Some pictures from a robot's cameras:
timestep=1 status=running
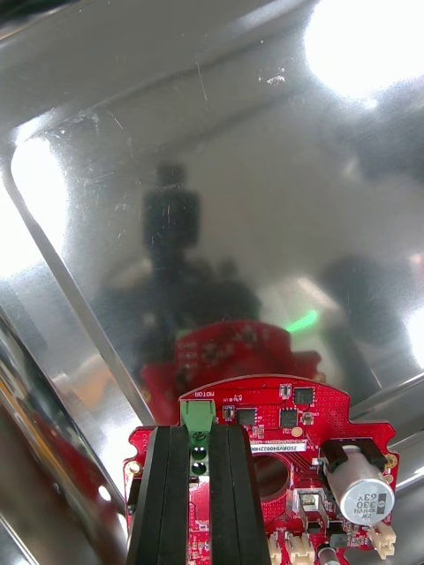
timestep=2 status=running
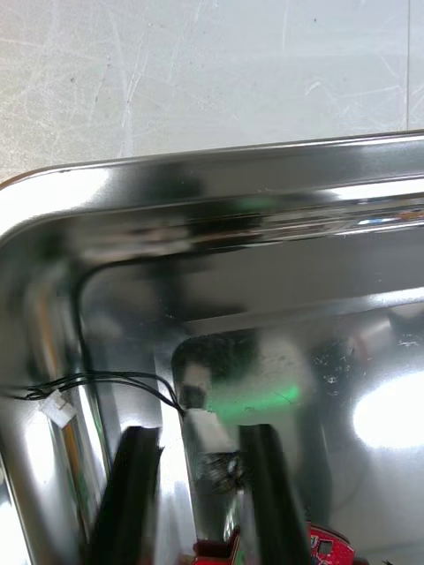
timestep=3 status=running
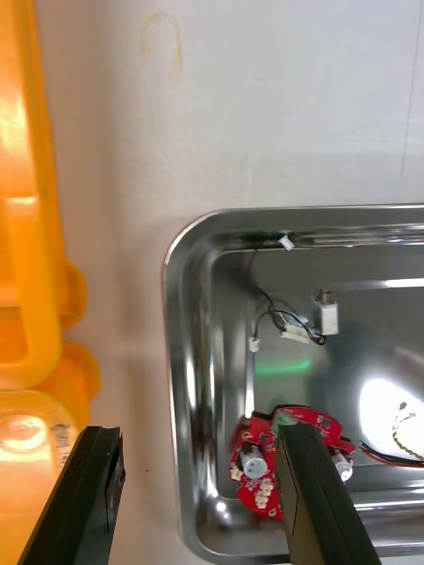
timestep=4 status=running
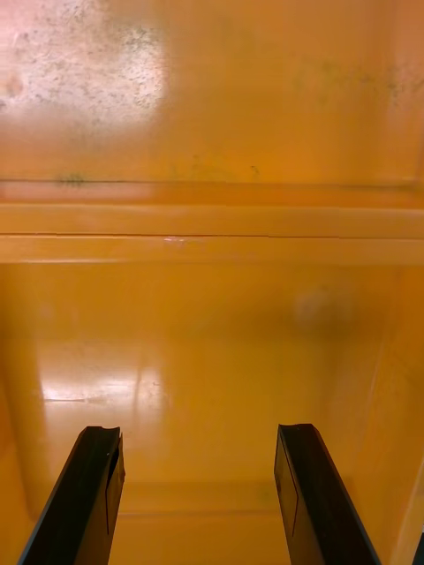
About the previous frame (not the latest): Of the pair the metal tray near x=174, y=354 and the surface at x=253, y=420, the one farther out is the surface at x=253, y=420.
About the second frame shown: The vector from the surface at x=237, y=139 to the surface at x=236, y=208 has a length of 31 mm.
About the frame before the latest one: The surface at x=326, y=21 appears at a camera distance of 189 mm.
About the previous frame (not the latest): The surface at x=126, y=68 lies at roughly 193 mm from the camera.
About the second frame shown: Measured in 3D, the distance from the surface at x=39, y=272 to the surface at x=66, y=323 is 21 mm.
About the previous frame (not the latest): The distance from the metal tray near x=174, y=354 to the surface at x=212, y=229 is 77 mm.
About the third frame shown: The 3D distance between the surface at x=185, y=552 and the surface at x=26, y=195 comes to 310 mm.
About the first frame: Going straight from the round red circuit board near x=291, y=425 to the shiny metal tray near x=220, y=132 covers 103 mm.
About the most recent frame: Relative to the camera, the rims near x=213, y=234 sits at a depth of 171 mm.
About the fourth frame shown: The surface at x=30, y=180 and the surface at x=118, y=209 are 96 mm apart.
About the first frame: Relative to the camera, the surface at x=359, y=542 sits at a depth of 119 mm.
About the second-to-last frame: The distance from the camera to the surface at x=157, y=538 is 284 mm.
